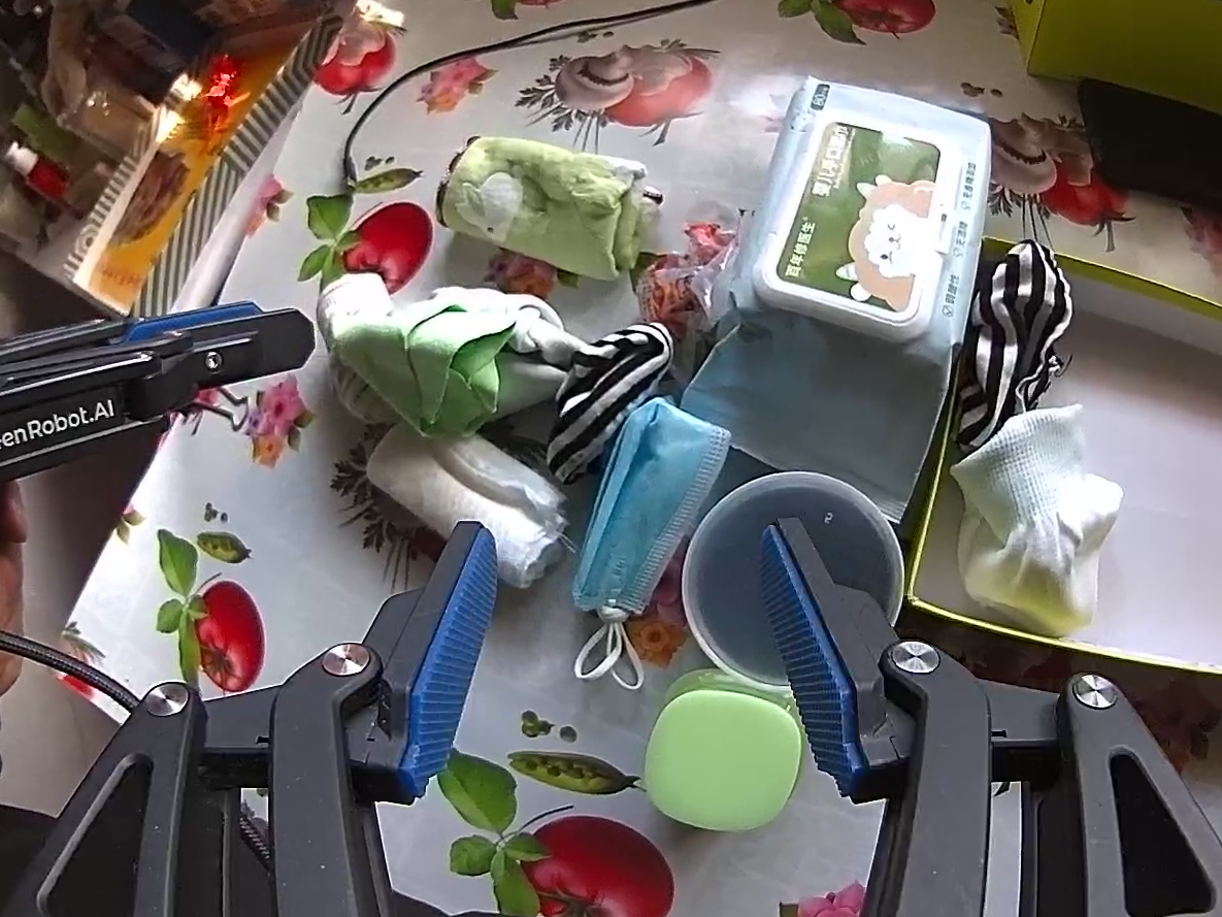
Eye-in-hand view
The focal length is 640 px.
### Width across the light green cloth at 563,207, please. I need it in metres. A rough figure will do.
About 0.06 m

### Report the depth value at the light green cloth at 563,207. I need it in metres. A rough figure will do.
About 0.29 m

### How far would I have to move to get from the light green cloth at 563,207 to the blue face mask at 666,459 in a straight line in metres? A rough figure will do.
About 0.14 m

